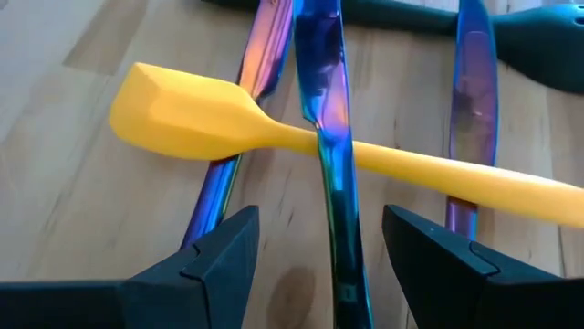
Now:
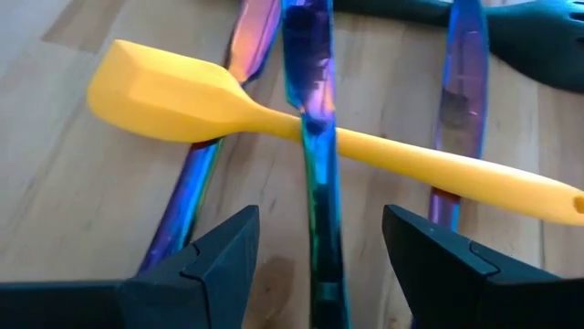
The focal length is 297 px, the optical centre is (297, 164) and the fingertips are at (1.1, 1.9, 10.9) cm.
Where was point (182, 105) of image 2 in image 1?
[201, 124]
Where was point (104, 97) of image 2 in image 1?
[125, 119]
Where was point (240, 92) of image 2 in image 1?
[255, 109]
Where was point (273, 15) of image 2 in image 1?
[284, 30]
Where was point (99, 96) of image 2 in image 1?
[119, 119]
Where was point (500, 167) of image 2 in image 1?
[511, 173]
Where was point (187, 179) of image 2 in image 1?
[207, 196]
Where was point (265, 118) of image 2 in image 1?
[282, 133]
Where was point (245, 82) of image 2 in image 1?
[260, 99]
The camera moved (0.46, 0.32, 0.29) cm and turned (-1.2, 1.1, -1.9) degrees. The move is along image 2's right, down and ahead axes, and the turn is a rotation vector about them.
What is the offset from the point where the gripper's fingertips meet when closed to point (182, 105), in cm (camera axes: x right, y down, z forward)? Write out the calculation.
Same point in image 1: (201, 124)
Lens distortion: small
Corrected for the turn = (201, 124) rotated by (1.2, -1.1, 1.9) degrees = (196, 114)
Disparity in x = 196 − 182 = 14 px
Pixels from centre = 196 − 297 = -101 px
Depth = (focal length × move right − pixels from centre × move ahead) ÷ disparity = (297 × 0.46 − (-101) × 0.29) ÷ 14 = (136.62 − (-29.29)) ÷ 14 = 165.91 ÷ 14 = 11.9 cm
Right of the camera = (x − centre x) × depth ÷ focal length = (182 − 297) × 11.9 ÷ 297 = -4.6 cm
Down from the camera = (y − centre y) × depth ÷ focal length = (105 − 164) × 11.9 ÷ 297 = -2.4 cm
Offset = (right, down, depth) − fingertips = (-4.6, -2.4, 11.9) − (1.1, 1.9, 10.9) = (-5.7, -4.3, 1.0) cm
Between the fingers? no
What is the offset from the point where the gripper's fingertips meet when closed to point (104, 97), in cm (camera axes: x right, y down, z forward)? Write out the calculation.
Same point in image 1: (125, 119)
Lens distortion: small, but the parallax is too slight for a reliable depth
Depth ≈ 11.6 cm
Right of the camera ≈ -7.7 cm
Down from the camera ≈ -2.7 cm
Offset = (right, down, depth) − fingertips = (-7.7, -2.7, 11.6) − (1.1, 1.9, 10.9) = (-8.8, -4.6, 0.7) cm
Between the fingers? no
